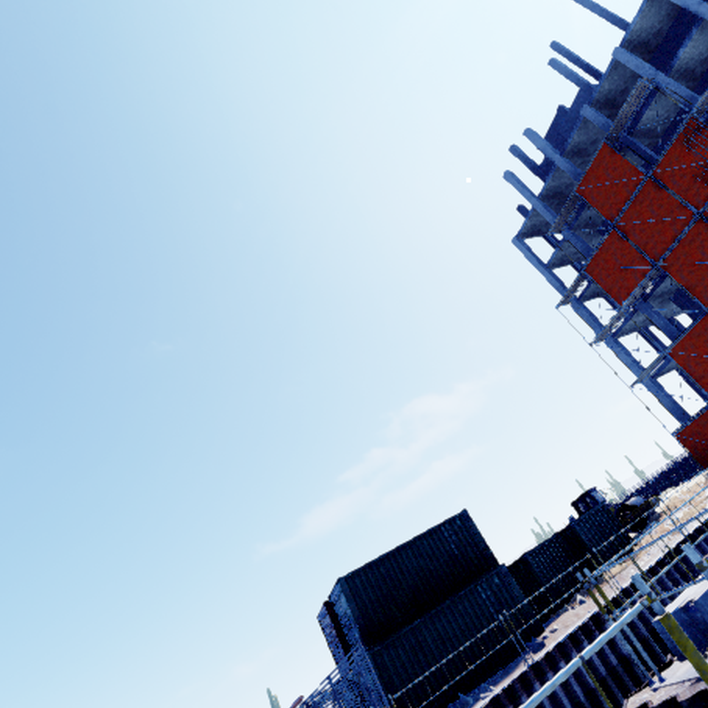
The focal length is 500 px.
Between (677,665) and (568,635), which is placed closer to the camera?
(677,665)

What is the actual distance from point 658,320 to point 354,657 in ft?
96.0

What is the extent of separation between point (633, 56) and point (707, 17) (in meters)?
4.60

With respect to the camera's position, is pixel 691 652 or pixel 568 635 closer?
pixel 691 652

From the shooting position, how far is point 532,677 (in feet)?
44.1

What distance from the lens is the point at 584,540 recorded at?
863 inches

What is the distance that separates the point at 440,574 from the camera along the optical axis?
1979cm

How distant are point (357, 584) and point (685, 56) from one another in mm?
33740

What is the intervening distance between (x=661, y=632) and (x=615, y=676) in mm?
9956

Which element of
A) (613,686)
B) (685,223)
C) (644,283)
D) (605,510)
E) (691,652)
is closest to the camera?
(691,652)

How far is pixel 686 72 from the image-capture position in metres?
27.8

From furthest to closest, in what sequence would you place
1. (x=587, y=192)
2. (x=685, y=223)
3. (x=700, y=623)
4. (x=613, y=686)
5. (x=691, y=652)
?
(x=587, y=192) > (x=685, y=223) > (x=613, y=686) > (x=700, y=623) > (x=691, y=652)

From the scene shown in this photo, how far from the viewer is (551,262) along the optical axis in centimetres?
3924

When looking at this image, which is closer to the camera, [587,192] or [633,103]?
[633,103]

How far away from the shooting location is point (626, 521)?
84.3ft

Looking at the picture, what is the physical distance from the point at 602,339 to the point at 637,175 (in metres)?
12.3

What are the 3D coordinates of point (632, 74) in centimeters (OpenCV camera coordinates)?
(1969, -1979, 3167)

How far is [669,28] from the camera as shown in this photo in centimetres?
2969

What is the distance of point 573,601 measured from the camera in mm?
20180

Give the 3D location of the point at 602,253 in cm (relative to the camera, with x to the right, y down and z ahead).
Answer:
(1731, -701, 3225)

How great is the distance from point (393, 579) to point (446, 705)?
14.3ft

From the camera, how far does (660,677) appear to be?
5.95 metres

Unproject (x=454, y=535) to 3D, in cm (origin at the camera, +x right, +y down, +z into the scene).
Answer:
(428, 738, 2079)
